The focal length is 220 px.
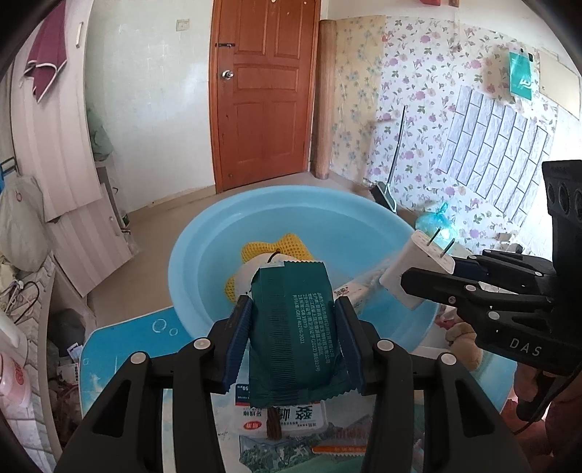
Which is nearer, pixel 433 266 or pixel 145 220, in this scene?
pixel 433 266

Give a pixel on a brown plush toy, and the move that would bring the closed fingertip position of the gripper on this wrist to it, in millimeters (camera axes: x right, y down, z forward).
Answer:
(464, 342), offset (177, 68, 31)

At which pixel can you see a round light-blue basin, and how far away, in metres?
[204, 255], 0.214 metres

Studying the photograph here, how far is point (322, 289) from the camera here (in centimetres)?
11.4

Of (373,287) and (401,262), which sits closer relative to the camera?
(401,262)

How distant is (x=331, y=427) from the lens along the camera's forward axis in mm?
143

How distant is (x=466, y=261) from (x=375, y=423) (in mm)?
131

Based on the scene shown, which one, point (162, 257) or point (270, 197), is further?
point (162, 257)

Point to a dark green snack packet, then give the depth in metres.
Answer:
(295,328), 0.099 metres

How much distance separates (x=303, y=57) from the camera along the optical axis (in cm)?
128.5

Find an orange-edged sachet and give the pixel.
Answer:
(338,449)

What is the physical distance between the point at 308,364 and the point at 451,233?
128.7cm

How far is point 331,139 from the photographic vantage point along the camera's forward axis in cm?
170.8

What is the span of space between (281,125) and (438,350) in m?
1.739

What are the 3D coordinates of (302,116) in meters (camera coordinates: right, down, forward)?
(0.082, -1.037, 1.626)

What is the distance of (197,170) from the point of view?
1.389 meters

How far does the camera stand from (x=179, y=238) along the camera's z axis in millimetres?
195

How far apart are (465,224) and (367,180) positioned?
81.1 centimetres

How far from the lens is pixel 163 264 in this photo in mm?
993

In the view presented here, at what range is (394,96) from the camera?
1110mm

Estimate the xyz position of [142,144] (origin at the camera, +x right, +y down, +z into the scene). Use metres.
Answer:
(-0.917, -0.597, 1.043)
